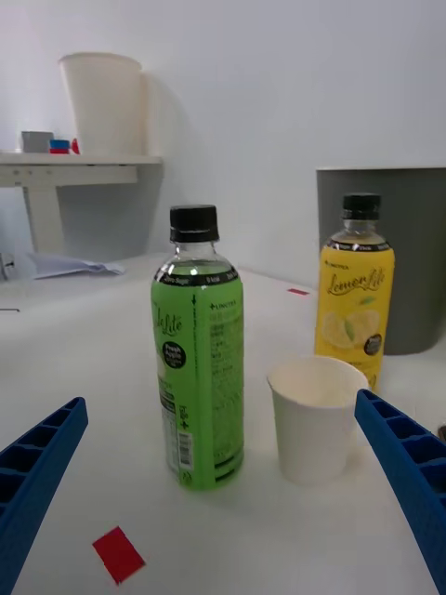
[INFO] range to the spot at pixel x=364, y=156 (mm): 607
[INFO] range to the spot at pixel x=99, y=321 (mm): 593
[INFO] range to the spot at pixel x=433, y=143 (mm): 527
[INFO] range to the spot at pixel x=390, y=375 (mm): 423
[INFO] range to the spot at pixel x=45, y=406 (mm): 380
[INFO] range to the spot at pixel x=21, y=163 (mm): 835
